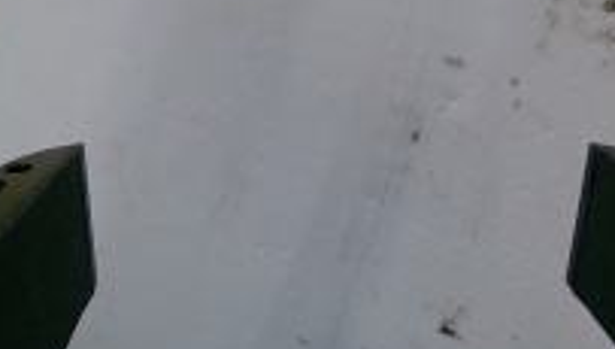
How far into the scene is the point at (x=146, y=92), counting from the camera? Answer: 27.5 cm
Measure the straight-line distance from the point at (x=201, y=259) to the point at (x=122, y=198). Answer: 4.3 cm
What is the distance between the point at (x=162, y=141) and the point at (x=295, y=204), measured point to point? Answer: 6.3 cm
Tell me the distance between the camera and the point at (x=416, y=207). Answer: 25.8 cm
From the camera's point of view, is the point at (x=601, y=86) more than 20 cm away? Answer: yes
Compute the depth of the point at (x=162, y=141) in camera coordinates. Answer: 27.4 cm
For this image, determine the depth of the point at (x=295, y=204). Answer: 26.6 cm
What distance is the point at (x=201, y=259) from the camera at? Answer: 27.3 cm
